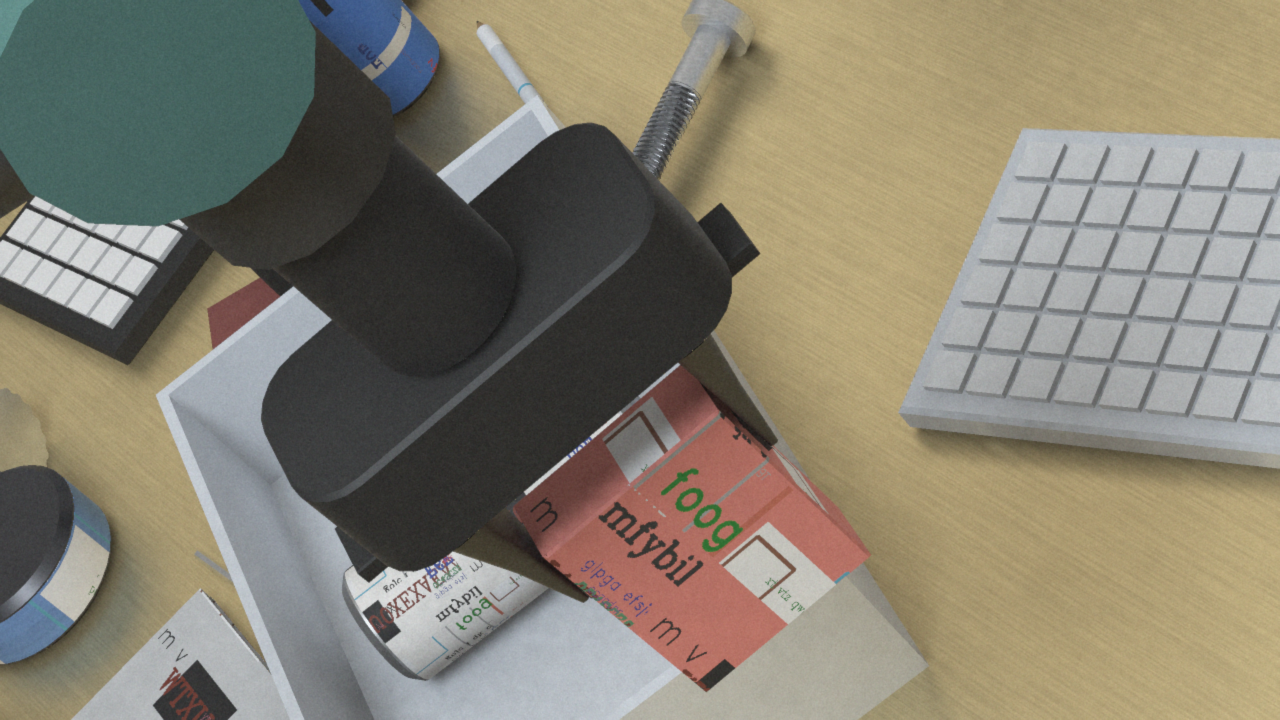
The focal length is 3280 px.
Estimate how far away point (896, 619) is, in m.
1.166
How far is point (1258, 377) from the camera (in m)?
1.134
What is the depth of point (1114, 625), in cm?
112.5
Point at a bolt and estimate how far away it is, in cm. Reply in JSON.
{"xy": [693, 75], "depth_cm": 136.8}
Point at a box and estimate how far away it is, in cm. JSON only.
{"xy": [691, 530], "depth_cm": 87.3}
